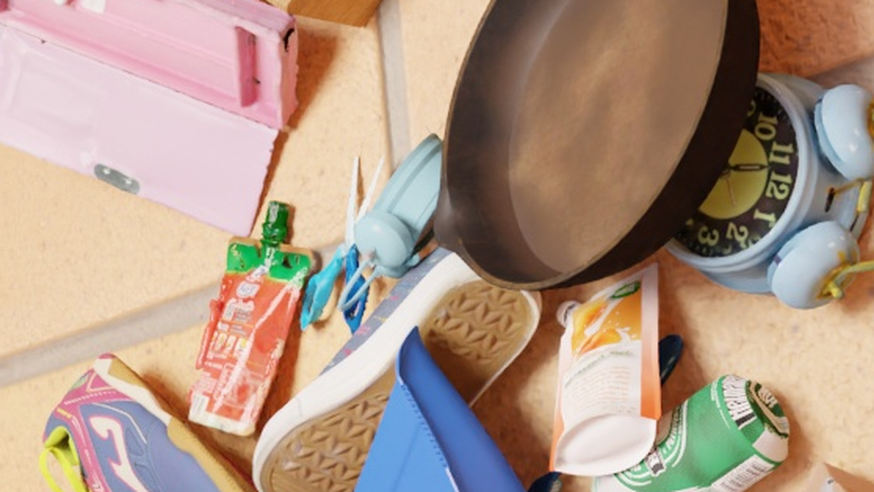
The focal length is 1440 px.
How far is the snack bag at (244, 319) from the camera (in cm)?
95.7
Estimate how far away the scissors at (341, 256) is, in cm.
90.9
